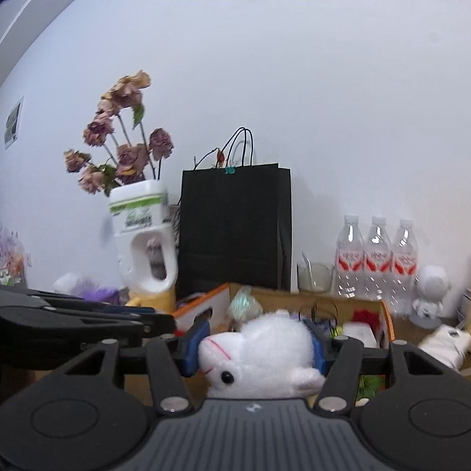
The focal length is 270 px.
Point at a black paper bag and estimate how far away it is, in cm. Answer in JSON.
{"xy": [235, 218], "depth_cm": 57.0}
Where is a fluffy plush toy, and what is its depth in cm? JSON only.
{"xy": [265, 360], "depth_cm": 10.3}
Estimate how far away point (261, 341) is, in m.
0.11
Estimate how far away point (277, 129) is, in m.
0.60
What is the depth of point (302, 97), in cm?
55.5
